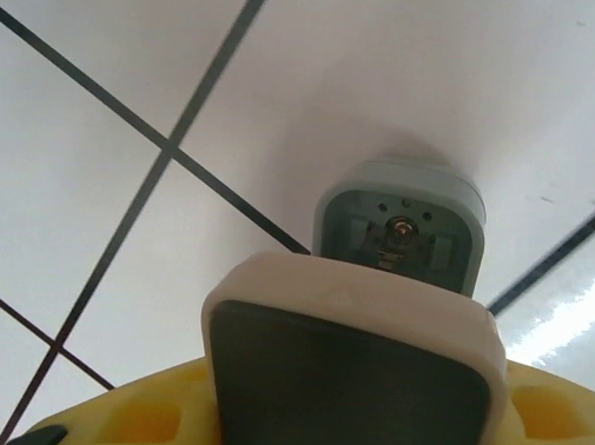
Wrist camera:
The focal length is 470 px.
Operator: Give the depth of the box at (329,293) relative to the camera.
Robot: 60 mm
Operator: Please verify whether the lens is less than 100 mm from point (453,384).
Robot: yes
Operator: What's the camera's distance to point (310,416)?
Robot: 64 mm
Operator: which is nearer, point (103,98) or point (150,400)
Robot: point (150,400)
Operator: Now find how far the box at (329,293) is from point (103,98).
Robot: 109 mm
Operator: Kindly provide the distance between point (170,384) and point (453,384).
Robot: 46 mm
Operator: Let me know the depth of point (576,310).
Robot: 119 mm
